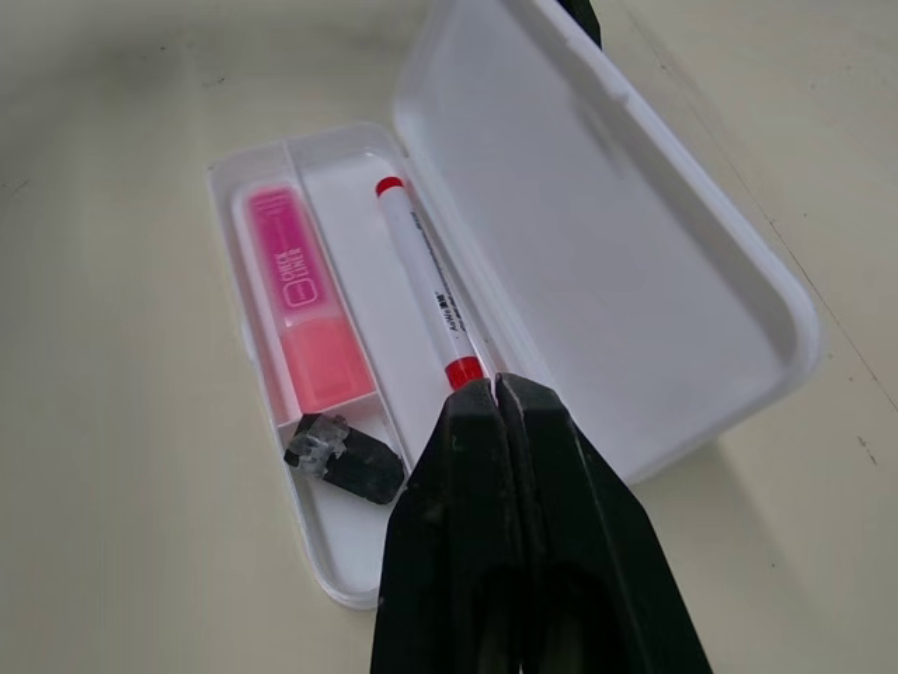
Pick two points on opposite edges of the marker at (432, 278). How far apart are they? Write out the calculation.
True size ≈ 1.3 cm
Endpoints: (413, 287), (444, 274)
Size in the image = sqrt((444 - 413)^2 + (287 - 274)^2) = 34 px
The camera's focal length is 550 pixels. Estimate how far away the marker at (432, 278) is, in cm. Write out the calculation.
Depth = focal length * true size / size in the image = 550 * 1.3 / 34 = 21.0 cm
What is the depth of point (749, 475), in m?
0.195
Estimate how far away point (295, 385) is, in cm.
19.2
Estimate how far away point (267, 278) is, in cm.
21.5
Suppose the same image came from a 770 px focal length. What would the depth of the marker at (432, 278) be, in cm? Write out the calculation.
Depth = focal length * true size / size in the image = 770 * 1.3 / 34 = 29.4 cm
